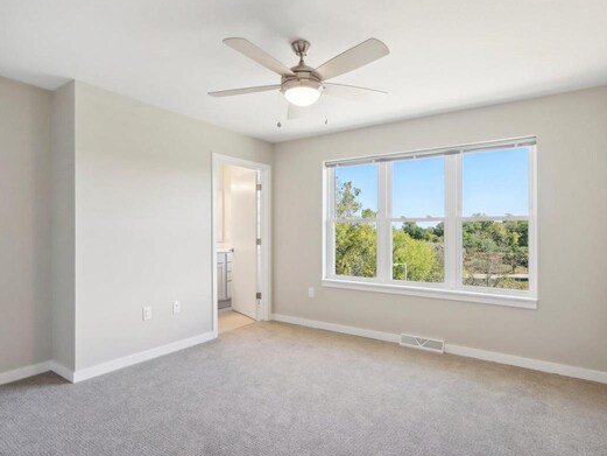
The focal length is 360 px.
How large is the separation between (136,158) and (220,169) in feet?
10.2

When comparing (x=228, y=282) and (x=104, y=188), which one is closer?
(x=104, y=188)

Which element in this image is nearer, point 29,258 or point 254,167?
point 29,258

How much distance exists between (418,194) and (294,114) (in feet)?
6.12

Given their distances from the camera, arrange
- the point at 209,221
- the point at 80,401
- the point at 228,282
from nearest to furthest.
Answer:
1. the point at 80,401
2. the point at 209,221
3. the point at 228,282

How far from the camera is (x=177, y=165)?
12.3 feet

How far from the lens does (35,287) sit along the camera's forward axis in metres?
3.10

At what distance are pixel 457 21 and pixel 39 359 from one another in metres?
4.00

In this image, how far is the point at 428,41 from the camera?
2.25 meters

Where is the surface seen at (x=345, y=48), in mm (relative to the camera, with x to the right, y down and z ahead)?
(277, -1171, 2360)

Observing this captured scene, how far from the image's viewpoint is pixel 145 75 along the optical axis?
2834 mm

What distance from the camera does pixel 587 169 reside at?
2877 millimetres

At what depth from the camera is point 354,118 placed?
3.79 metres

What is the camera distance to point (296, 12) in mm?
1991

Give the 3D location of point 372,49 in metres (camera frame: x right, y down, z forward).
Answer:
(0.34, -0.89, 1.79)

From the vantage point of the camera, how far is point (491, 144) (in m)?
3.40

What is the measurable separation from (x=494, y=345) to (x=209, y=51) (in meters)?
3.43

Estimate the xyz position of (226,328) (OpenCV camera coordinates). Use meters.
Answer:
(-0.95, 1.25, 4.50)

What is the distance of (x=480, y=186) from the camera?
3.51m

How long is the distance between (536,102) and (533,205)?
92 centimetres

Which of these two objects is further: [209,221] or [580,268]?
[209,221]

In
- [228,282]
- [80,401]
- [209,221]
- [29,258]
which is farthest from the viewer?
[228,282]

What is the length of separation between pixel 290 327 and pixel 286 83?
3.16 metres
